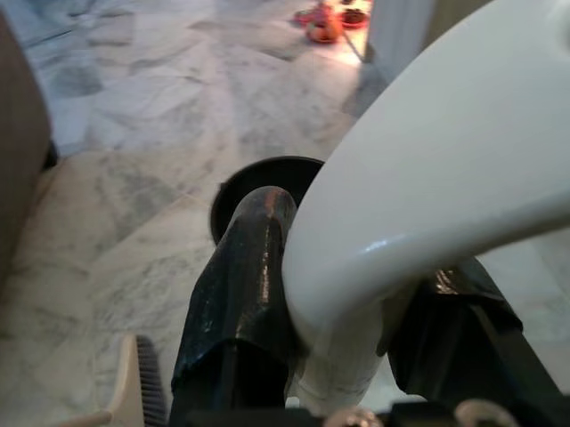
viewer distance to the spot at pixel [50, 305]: 85.6cm
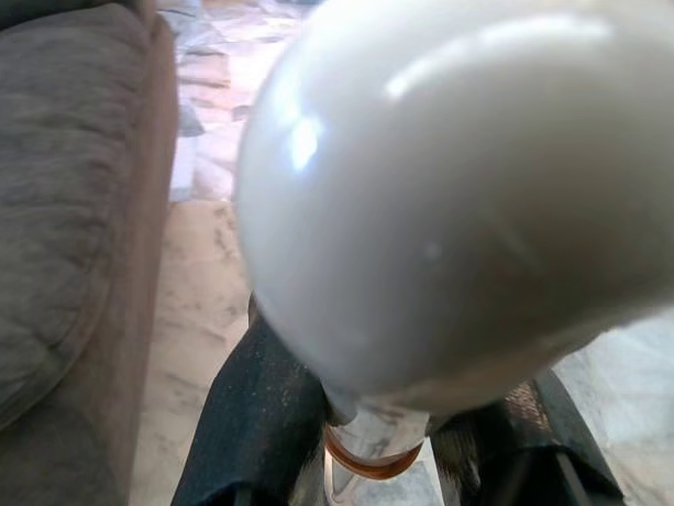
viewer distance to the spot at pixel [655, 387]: 95.7cm
